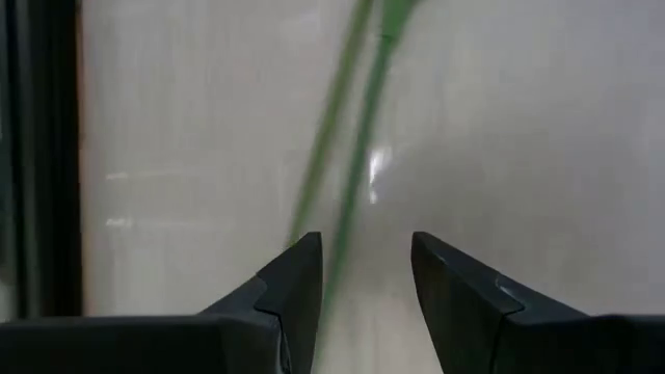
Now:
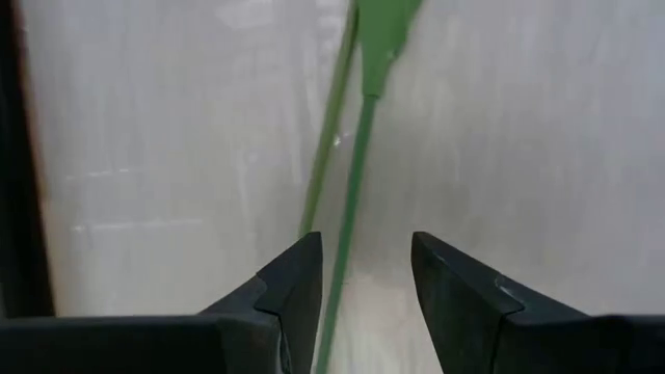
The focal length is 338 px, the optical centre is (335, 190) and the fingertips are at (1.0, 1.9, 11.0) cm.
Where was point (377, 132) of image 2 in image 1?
[389, 93]
